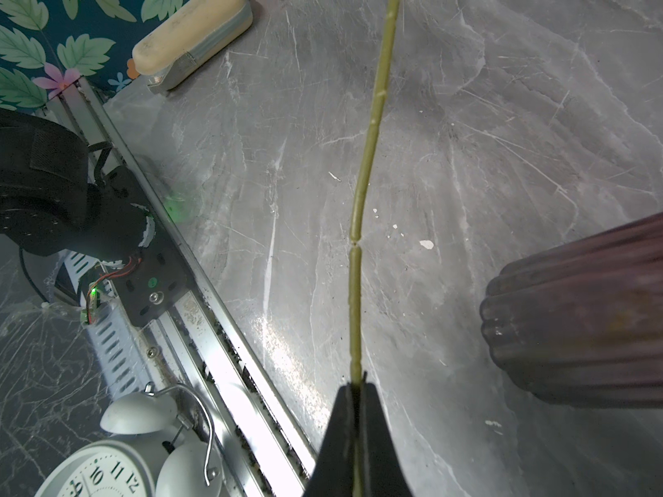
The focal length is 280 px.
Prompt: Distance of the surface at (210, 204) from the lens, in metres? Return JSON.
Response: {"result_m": 0.344}

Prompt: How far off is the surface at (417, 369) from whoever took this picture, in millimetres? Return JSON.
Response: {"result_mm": 240}

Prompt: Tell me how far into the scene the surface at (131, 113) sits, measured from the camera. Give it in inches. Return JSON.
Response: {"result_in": 16.7}

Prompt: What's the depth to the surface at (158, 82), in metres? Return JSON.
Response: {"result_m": 0.390}

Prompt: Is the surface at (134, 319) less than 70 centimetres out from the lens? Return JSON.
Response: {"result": true}

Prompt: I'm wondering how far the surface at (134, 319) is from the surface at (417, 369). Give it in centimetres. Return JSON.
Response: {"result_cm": 28.5}

